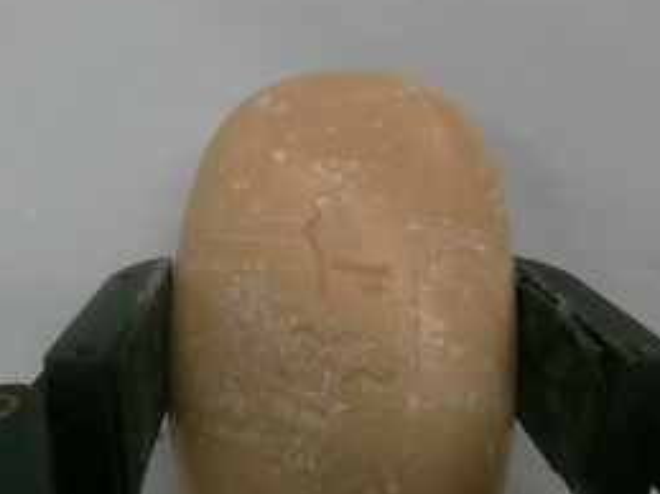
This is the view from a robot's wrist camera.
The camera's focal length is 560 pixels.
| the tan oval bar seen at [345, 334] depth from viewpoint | 0.074 meters. |
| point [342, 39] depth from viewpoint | 0.131 meters. |
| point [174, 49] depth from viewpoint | 0.130 meters. |
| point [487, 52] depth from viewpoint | 0.131 meters. |
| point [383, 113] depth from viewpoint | 0.086 meters. |
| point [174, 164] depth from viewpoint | 0.123 meters. |
